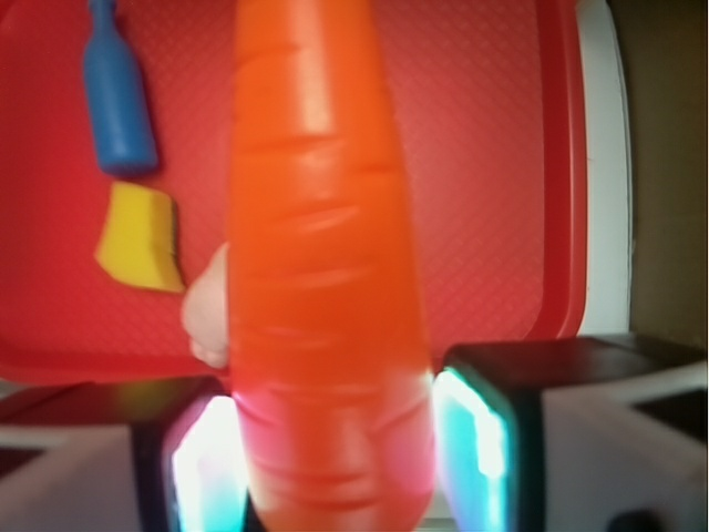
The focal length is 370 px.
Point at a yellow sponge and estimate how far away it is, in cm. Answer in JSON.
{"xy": [136, 246], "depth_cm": 20.4}
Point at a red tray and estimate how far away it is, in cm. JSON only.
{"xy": [485, 71], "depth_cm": 21.8}
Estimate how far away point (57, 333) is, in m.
0.235
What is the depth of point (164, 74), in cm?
22.5
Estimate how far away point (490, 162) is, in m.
0.221
